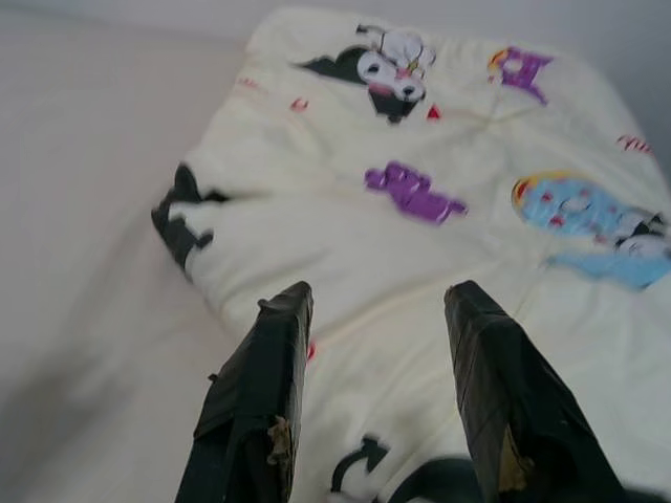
* **the spot at pixel <120, 38> distance from lens:** 79.9 centimetres
* **measured depth of the spot at pixel <390, 33>:** 69.2 centimetres
* **measured depth of the spot at pixel <405, 132>:** 54.0 centimetres
* **the spot at pixel <120, 38>–the spot at pixel <230, 198> distance:** 59.8 centimetres
